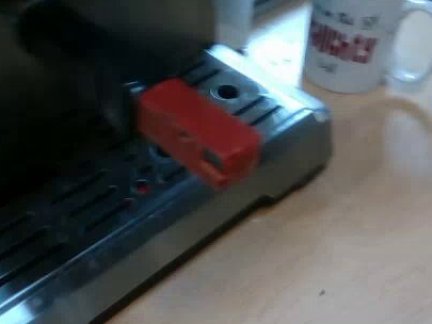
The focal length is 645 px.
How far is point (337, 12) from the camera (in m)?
0.530
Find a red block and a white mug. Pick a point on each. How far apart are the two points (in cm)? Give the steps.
Red block: at (199, 131), depth ≈ 22.3 cm
White mug: at (360, 24), depth ≈ 53.0 cm
Difference across the image ≈ 17.3 cm
Depth difference = 53.0 − 22.3 = 30.7 cm
Distance = √(difference across the image² + depth difference²) = √(17.3² + 30.7²) = 35.2 cm
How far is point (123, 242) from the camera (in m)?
0.374
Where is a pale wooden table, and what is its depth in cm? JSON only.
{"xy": [370, 275], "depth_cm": 43.5}
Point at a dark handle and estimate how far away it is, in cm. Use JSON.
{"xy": [66, 30], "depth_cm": 25.4}
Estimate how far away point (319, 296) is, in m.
0.420
